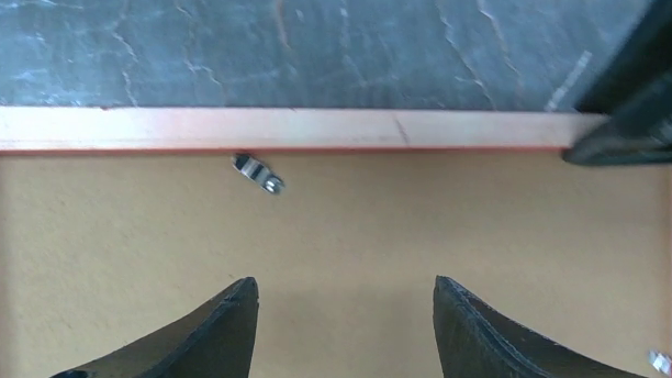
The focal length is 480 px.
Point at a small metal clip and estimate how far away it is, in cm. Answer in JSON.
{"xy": [252, 167], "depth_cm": 19.1}
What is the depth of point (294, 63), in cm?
20.6
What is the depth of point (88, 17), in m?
0.189
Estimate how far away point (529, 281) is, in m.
0.219
